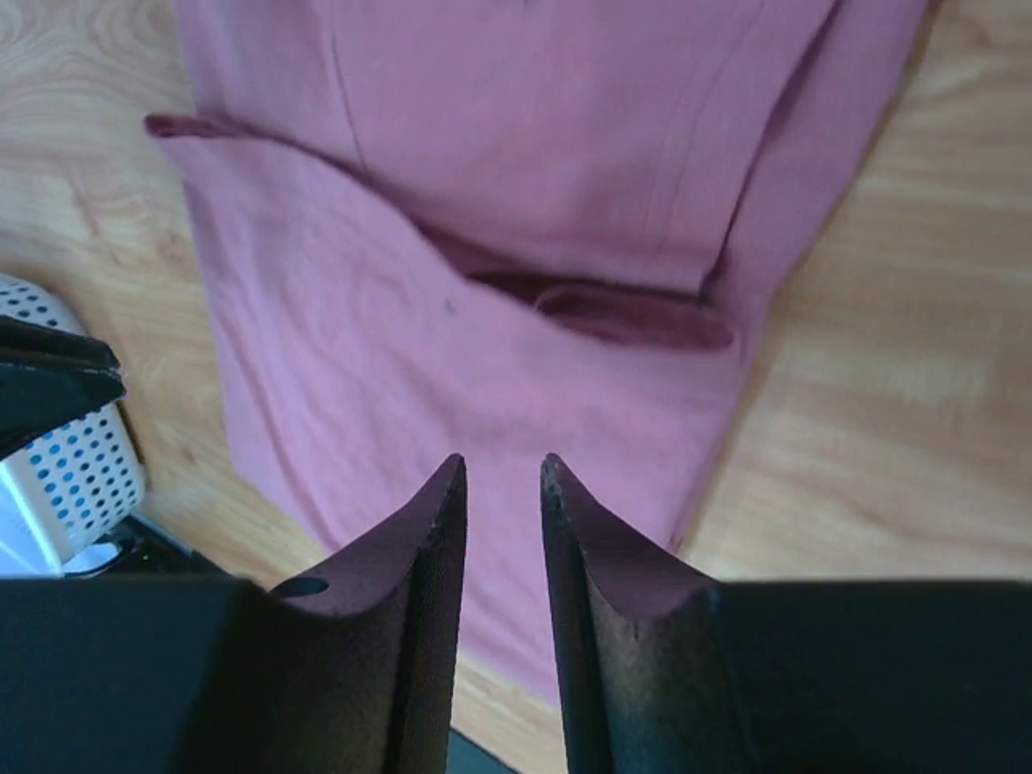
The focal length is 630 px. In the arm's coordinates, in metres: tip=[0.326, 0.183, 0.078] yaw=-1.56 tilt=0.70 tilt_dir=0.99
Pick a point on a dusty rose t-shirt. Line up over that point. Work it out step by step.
Dusty rose t-shirt: pixel (500, 229)
Where the gripper would land: (594, 392)
Gap right in the image ≈ -0.036 m
Gap up in the image ≈ 0.041 m
Image right, in the arm's axes = (cos(yaw), sin(yaw)) = (cos(-1.56), sin(-1.56)) = (0.011, -1.000)
Image up, in the arm's axes = (-sin(yaw), cos(yaw)) = (1.000, 0.011)
Move = gap right × image right + gap up × image up = -0.036 × (0.011, -1.000) + 0.041 × (1.000, 0.011) = (0.041, 0.036) m
Target = tip + move = (0.326, 0.183) + (0.041, 0.036) = (0.367, 0.219) m
Distance to move = √(0.041² + 0.036²) = 0.055 m
Lined up to begin with (within 0.02 m)? 0.055 ≥ 0.02, so no
